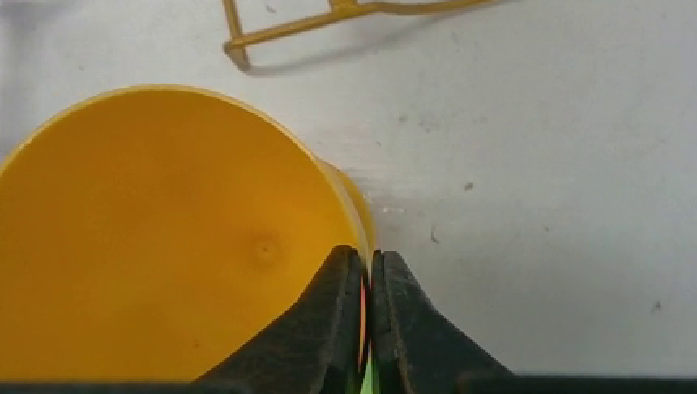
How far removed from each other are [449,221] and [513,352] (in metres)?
0.069

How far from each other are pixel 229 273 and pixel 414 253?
16.2cm

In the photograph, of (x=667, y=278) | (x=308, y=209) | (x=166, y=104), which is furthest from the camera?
(x=667, y=278)

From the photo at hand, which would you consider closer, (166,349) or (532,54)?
(166,349)

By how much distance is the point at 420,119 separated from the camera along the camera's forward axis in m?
0.345

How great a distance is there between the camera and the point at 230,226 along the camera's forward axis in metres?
0.191

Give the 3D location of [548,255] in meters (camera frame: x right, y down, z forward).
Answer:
(0.097, 0.028, 0.337)

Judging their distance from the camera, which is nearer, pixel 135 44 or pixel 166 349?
pixel 166 349

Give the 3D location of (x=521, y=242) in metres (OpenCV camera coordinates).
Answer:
(0.084, 0.022, 0.339)

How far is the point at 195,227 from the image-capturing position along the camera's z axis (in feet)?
0.605

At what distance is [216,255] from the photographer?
0.623 ft

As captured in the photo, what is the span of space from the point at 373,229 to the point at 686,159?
15.7 centimetres

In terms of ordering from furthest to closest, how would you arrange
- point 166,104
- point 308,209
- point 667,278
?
point 667,278, point 308,209, point 166,104

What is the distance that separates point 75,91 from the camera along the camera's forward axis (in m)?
0.357

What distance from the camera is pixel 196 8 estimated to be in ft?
1.166

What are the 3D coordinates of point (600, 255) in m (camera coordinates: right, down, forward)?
(0.122, 0.028, 0.336)

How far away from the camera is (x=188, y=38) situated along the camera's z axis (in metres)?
0.355

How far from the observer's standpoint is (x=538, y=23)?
0.344 meters

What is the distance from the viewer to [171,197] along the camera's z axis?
177 millimetres

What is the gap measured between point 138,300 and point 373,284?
7.8cm

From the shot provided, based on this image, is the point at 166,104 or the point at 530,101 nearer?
the point at 166,104

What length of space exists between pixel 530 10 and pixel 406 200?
0.113 m

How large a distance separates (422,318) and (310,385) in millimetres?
28
